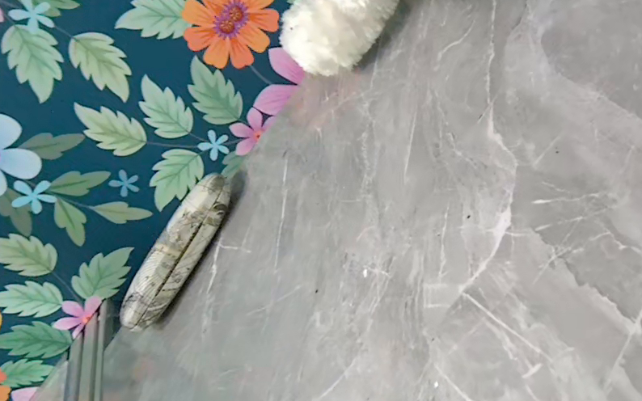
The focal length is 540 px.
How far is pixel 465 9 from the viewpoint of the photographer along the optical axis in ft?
1.411

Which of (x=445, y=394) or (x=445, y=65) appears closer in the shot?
(x=445, y=394)

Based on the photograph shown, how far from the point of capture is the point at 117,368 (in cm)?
64.6

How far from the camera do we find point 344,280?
39.6cm

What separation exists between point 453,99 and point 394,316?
0.508 ft

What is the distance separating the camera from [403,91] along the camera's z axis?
449mm

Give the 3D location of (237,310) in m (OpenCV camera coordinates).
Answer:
(-0.064, 0.088, 0.500)

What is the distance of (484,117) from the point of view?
351 millimetres

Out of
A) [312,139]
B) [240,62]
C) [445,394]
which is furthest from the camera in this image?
[240,62]

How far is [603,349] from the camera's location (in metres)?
0.216

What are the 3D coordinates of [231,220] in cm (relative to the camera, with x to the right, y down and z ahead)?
(-8.1, 1.9, 59.6)

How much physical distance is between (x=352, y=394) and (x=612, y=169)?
0.197 meters

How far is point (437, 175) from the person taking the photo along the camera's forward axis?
36.4 cm

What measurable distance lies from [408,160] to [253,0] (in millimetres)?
339

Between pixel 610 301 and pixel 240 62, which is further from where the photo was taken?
pixel 240 62

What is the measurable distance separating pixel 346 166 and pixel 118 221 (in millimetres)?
374

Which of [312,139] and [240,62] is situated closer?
[312,139]

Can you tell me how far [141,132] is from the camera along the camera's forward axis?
0.698m

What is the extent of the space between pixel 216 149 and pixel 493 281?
19.55 inches

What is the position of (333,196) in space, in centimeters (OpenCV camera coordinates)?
(1.5, -0.3, 46.0)

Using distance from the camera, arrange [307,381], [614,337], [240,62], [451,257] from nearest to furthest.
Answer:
[614,337] < [451,257] < [307,381] < [240,62]

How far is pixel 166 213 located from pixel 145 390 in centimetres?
23.4

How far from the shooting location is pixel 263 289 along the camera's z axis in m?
0.483
